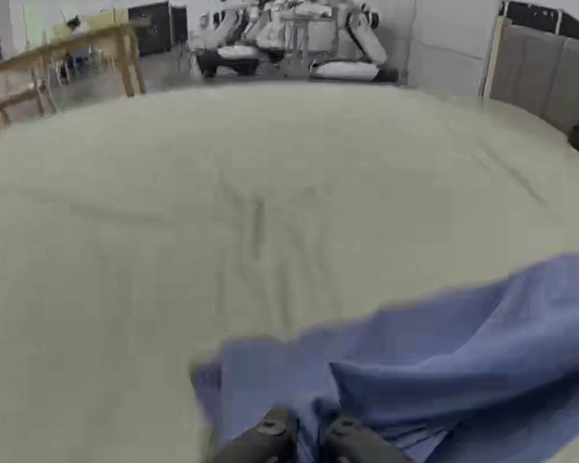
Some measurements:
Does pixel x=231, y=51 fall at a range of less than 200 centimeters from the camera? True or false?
false
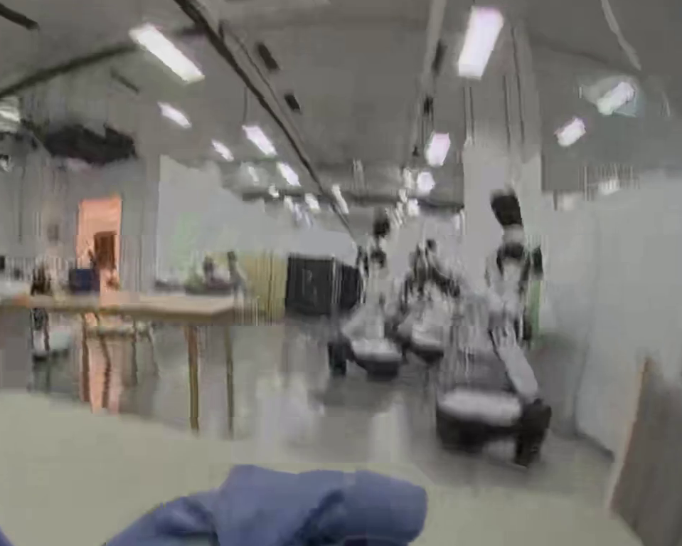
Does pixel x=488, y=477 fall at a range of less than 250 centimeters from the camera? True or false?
true
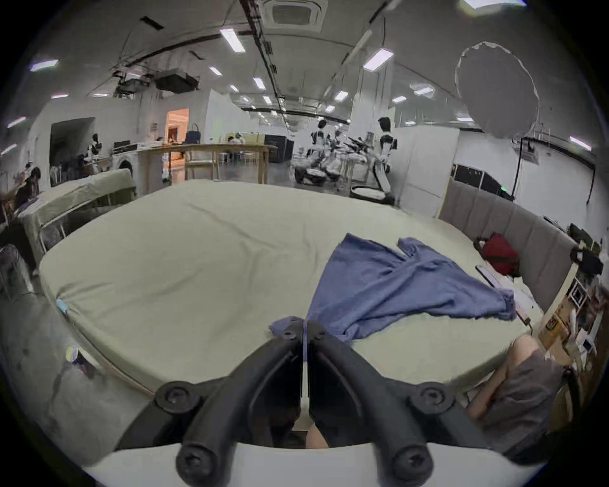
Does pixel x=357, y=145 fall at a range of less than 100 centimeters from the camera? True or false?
false
